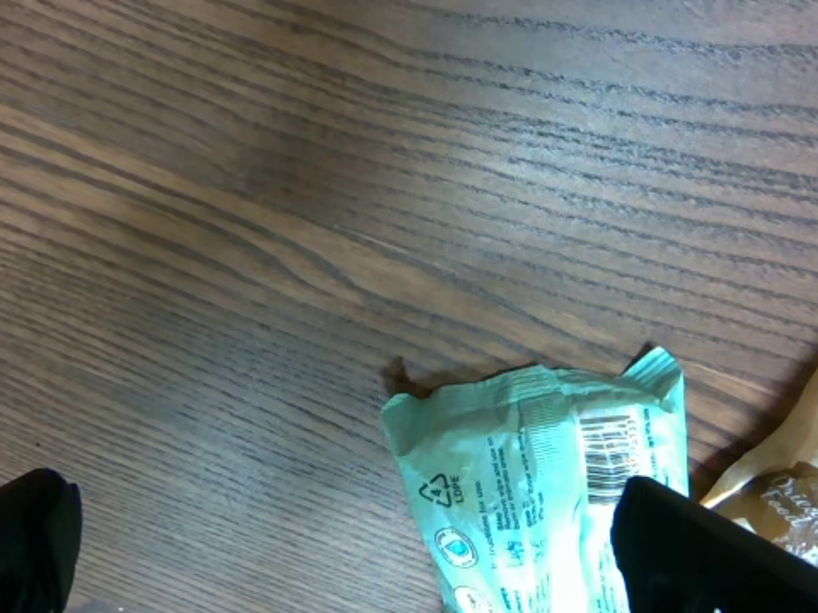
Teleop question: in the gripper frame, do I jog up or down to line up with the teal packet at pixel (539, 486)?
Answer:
down
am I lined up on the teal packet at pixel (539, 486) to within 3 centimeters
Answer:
no
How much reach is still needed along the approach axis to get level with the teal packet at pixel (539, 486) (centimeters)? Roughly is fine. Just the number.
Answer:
4
